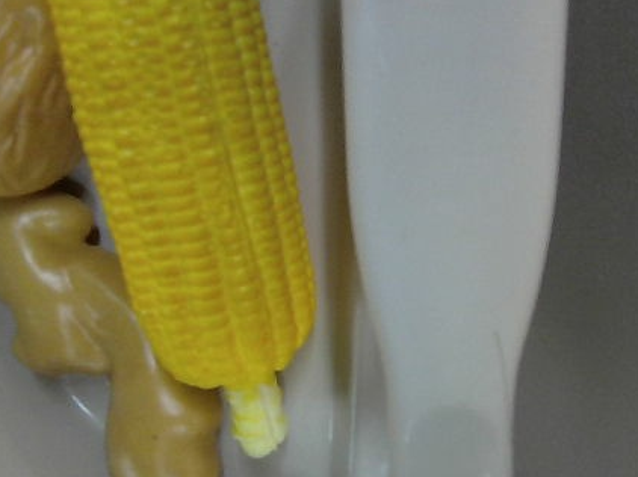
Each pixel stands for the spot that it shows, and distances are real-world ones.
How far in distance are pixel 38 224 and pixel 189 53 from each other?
7.5 centimetres

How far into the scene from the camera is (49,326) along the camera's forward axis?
20.3cm

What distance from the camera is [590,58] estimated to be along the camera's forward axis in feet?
0.610

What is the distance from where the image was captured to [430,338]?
0.412 ft

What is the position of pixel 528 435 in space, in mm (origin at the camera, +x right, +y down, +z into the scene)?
(64, 60, 206)

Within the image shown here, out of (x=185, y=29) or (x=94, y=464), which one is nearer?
(x=185, y=29)

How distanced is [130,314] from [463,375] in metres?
0.108

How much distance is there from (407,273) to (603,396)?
0.106 metres

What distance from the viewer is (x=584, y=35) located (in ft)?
0.610

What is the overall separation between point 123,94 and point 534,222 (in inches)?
3.77

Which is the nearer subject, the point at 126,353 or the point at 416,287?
the point at 416,287

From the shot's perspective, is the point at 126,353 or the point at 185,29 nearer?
the point at 185,29

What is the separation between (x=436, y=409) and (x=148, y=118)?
0.092 m

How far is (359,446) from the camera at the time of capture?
21.6 centimetres

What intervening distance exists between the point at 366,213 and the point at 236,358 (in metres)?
0.068

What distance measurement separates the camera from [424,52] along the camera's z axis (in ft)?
0.400

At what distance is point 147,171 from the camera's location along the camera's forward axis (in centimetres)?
16.7

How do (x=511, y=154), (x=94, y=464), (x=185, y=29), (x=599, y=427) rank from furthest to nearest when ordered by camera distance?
(x=94, y=464) → (x=599, y=427) → (x=185, y=29) → (x=511, y=154)

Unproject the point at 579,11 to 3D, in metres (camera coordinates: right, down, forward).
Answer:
(0.070, -0.061, 0.185)

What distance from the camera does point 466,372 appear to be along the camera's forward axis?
0.124 m

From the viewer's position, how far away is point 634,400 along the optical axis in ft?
0.638

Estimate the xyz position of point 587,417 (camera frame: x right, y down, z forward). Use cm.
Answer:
(8.0, 5.3, 20.0)

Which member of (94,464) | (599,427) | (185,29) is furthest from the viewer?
(94,464)
